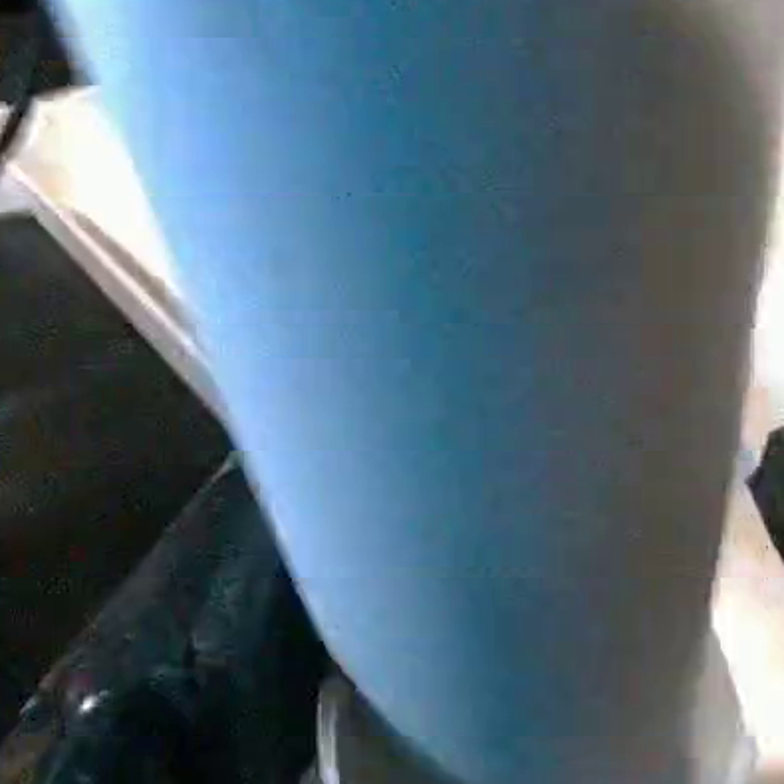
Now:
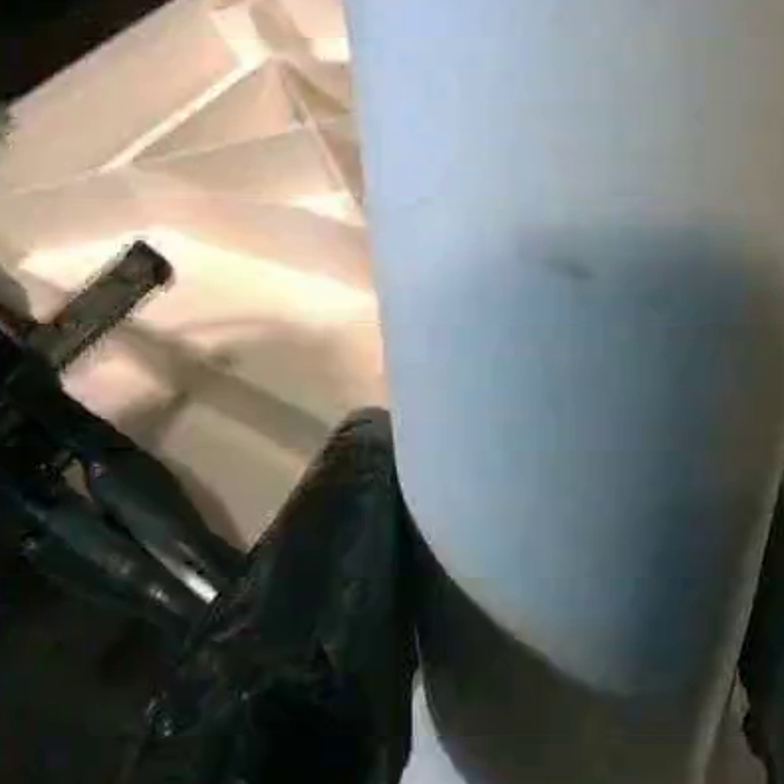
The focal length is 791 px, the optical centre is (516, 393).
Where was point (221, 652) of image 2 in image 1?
on the gripper
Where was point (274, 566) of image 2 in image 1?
on the gripper
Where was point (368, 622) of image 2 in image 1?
on the gripper
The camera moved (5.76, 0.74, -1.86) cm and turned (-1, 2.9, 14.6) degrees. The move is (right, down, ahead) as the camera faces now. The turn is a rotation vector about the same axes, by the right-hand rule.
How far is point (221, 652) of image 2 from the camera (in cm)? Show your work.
In image 1: it moves with the camera, so can't triangulate
Depth ≈ 6.2 cm
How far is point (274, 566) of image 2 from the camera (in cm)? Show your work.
In image 1: it moves with the camera, so can't triangulate
Depth ≈ 7.0 cm
